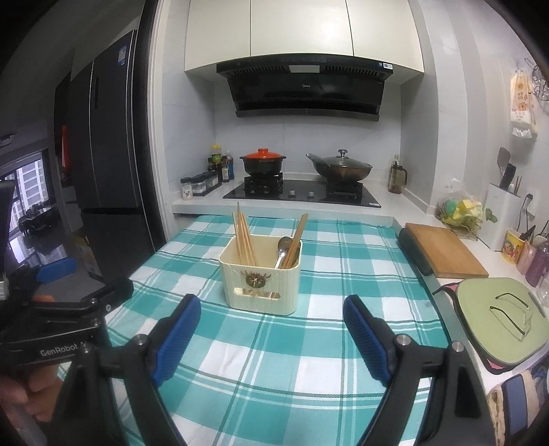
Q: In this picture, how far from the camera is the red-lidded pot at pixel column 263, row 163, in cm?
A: I'd estimate 102.1 centimetres.
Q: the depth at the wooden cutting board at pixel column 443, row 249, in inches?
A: Its depth is about 18.9 inches.
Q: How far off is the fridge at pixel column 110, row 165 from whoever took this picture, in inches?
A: Its depth is about 34.2 inches.
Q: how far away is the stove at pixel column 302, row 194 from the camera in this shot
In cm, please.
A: I'd estimate 100.8 centimetres.
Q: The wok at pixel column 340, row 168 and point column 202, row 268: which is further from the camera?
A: I'd go with the wok at pixel column 340, row 168.
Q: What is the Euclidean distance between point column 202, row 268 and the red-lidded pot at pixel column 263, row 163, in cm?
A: roughly 65.8 centimetres
